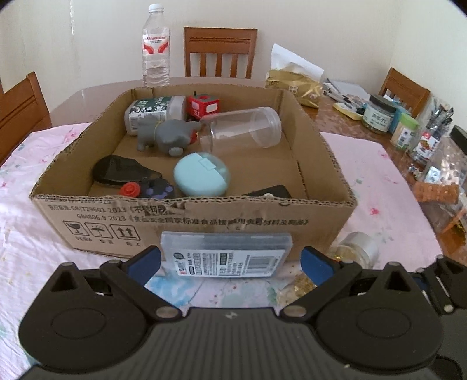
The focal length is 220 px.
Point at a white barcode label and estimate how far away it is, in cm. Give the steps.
Pixel: (197, 263)
Endpoints: (174, 263), (279, 263)
Apparent size = 279 − 174 = 105 px
Actual size ≈ 7.6 cm
Distance from the camera = focal length × actual size ÷ apparent size = 220 × 7.6 ÷ 105 = 15.9 cm
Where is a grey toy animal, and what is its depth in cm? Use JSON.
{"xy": [172, 136], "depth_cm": 22.0}
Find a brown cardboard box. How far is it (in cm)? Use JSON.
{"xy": [99, 221], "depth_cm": 13.2}
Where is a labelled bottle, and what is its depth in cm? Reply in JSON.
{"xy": [156, 32], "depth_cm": 32.6}
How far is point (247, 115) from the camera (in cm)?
24.0
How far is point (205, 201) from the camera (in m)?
0.122
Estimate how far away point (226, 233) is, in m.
0.140
